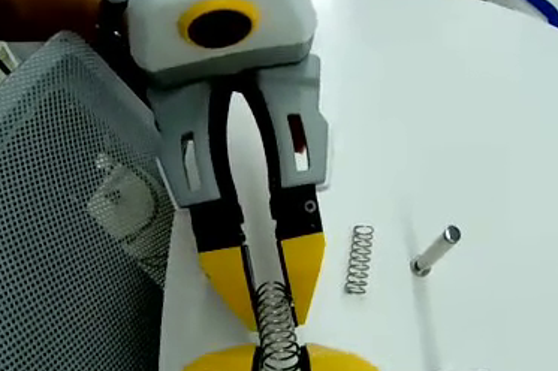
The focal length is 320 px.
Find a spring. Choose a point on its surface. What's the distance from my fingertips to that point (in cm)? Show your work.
Where the fingertips would meet: at (291, 341), depth ≈ 12.5 cm
Spring: at (284, 343), depth ≈ 12.2 cm
Ahead = object depth - fingertip depth = 12.2 - 12.5 = -0.3 cm
Right of the fingertips ≈ -0.3 cm
Down from the fingertips ≈ -0.1 cm
Total distance = √(ahead² + right² + down²) = √((-0.3)² + (-0.3)² + (-0.1)²) = 0.4 cm
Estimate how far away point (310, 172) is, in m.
0.140
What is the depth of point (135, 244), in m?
0.233
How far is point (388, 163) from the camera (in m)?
0.276
